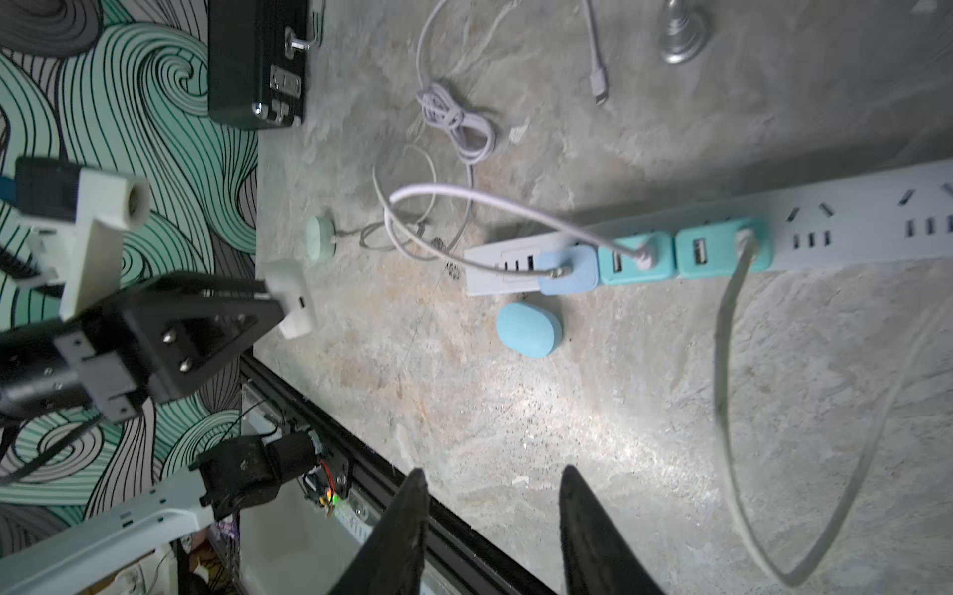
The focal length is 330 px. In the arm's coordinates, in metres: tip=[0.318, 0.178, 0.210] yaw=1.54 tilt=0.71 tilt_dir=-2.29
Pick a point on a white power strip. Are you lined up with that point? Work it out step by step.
White power strip: pixel (875, 217)
Where the gripper would land if lowered vertically: (631, 353)
Offset right in the image ~ 0.120 m
Offset up in the image ~ 0.086 m
Image right, in the arm's axes = (cos(yaw), sin(yaw)) = (cos(1.54), sin(1.54)) = (0.031, 1.000)
Image up, in the arm's axes = (-sin(yaw), cos(yaw)) = (-1.000, 0.031)
Move = offset right * image right + offset up * image up = 0.120 * (0.031, 1.000) + 0.086 * (-1.000, 0.031) = (-0.082, 0.123) m
Target = tip + move = (0.318, 0.178) + (-0.082, 0.123) = (0.236, 0.301) m
Distance to move = sqrt((-0.082)**2 + 0.123**2) = 0.148 m
Lined up (within 0.02 m)? 0.148 >= 0.02, so no
